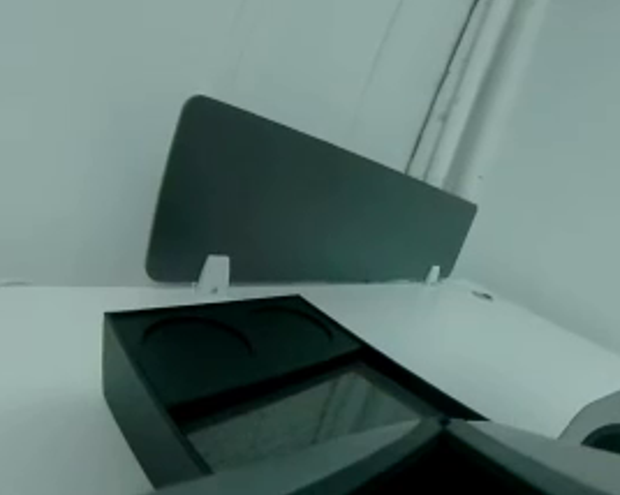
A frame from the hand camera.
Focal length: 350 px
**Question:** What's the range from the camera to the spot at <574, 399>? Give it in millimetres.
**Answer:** 437

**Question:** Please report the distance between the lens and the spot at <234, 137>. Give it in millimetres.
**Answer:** 454

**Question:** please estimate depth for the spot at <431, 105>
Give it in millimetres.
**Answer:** 832

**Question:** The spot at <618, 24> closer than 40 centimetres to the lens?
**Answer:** No.

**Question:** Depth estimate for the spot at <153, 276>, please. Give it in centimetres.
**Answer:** 46.8

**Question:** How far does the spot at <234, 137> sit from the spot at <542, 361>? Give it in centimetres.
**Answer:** 66.6

